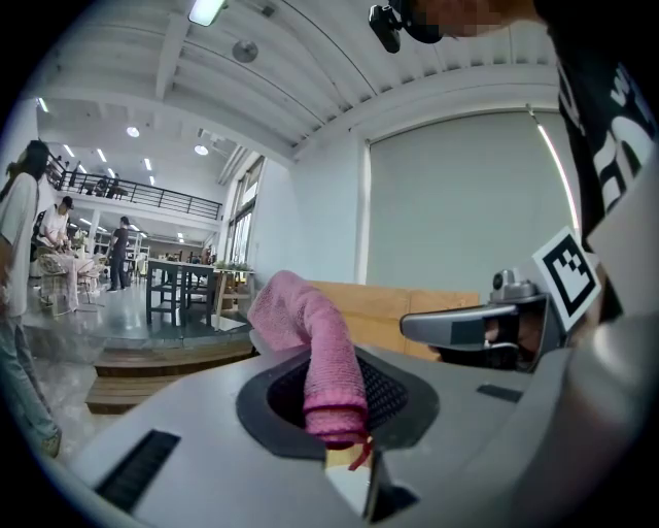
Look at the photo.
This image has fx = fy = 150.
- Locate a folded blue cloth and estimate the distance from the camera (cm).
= not visible
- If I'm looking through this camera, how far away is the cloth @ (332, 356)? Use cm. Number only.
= 7
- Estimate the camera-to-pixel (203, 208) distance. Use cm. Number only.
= 465
